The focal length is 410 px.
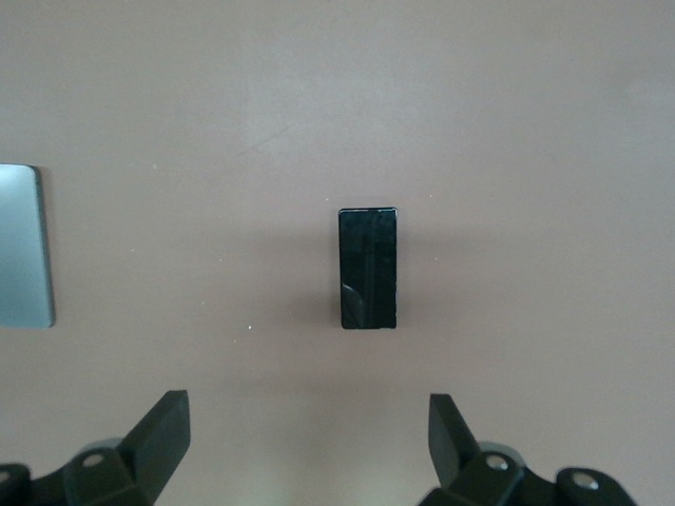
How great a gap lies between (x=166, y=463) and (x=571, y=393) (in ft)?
1.90

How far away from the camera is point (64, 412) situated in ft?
1.87

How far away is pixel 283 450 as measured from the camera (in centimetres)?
58.0

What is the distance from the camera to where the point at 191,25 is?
463 millimetres

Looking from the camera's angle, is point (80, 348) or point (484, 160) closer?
point (484, 160)

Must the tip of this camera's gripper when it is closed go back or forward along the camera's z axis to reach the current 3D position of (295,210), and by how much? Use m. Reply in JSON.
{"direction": "forward", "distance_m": 0.343}

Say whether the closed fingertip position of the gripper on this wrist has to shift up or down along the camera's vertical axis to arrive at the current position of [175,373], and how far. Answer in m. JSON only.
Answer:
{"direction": "down", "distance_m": 0.103}

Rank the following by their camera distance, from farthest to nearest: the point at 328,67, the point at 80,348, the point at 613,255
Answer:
the point at 80,348 > the point at 613,255 > the point at 328,67

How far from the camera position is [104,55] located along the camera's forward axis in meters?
0.47

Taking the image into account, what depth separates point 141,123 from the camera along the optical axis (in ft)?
1.59

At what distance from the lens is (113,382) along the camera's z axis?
560mm

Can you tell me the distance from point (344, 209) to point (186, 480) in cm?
45.9

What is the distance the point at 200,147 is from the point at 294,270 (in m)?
0.19

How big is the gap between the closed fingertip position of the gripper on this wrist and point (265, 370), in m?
0.41

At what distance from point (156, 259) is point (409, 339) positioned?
1.133 ft

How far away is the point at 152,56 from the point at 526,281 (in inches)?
20.98

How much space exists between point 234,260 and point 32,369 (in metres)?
0.33

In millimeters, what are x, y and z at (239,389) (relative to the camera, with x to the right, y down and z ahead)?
(-138, 186, 560)

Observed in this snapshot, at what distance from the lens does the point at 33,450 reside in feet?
1.92

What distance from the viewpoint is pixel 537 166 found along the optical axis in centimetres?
49.3

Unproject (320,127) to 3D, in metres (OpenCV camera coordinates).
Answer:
(-0.024, -0.152, 0.485)

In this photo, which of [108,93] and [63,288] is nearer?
[108,93]

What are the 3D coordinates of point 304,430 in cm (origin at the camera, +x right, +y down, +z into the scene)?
(-5.1, 24.8, 57.3)

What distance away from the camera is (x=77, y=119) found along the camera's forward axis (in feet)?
1.59

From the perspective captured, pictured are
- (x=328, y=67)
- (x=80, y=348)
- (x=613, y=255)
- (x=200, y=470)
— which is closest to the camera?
(x=328, y=67)

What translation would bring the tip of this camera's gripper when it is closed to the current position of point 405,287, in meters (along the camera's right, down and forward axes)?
(0.095, -0.018, 0.364)
